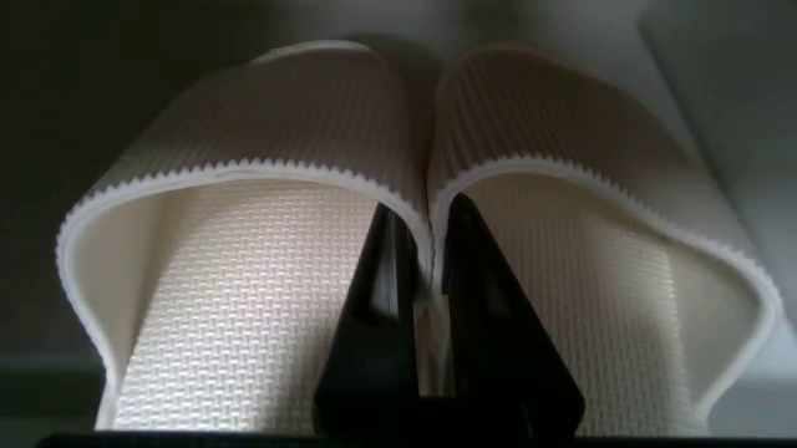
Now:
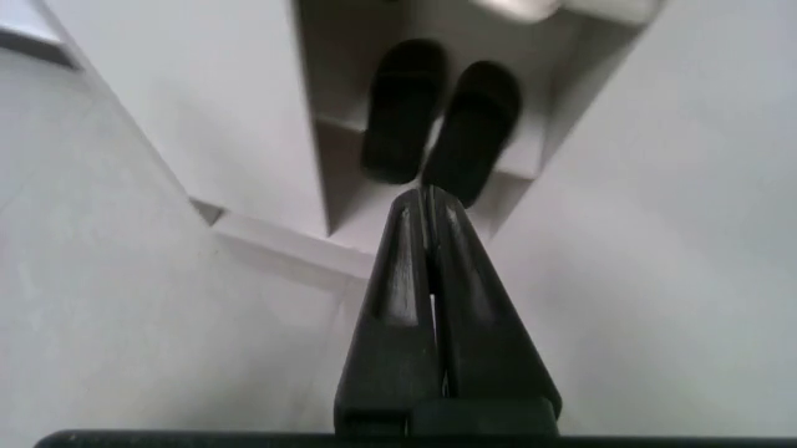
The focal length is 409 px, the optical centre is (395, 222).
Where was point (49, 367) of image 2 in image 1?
out of view
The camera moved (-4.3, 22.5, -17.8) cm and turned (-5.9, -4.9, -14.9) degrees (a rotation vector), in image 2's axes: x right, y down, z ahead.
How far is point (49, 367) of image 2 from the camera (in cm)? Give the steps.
In image 1: out of view, so can't triangulate
Depth by eye ≈ 71.3 cm
